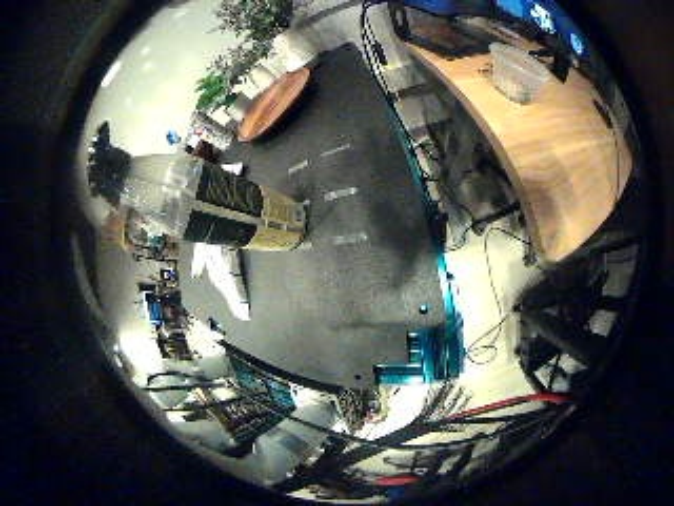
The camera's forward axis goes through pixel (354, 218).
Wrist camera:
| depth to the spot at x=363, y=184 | 0.209 metres. |
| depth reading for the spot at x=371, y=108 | 0.241 metres. |
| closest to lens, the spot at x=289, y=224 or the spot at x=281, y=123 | The spot at x=289, y=224. |
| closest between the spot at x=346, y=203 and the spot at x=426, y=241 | The spot at x=426, y=241. |
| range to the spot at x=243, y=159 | 0.366 metres. |
